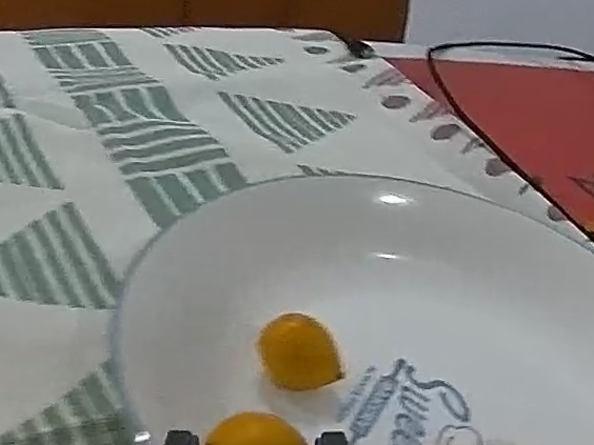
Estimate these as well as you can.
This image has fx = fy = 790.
Q: I'd like to know the width of the small orange fruit at (298, 350). (Unit: meters)
A: 0.025
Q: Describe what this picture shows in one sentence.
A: A white dish with blue printing inside sits on a white and green patterned cloth, with a small yellow-orange rounded object in it and another at the bottom edge of the view.
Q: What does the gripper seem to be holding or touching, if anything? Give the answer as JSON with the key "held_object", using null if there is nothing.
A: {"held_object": "yellow-orange rounded object"}
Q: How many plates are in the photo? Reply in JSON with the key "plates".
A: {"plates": 1}
